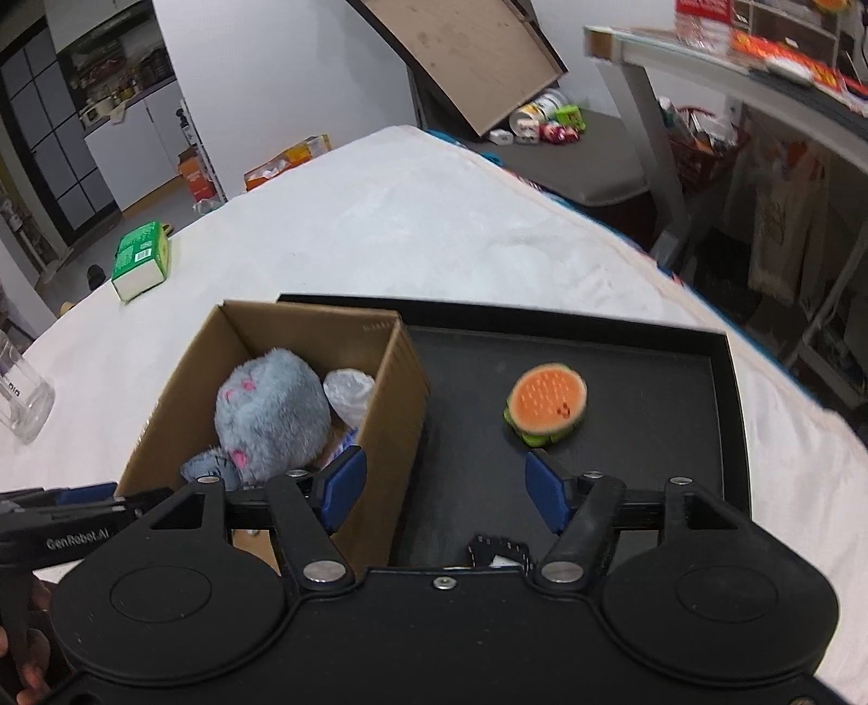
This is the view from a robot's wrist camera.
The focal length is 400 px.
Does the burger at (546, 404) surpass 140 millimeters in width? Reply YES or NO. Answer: NO
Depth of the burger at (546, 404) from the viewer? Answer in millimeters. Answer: Roughly 268 millimeters
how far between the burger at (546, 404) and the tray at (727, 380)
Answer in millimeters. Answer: Roughly 155 millimeters
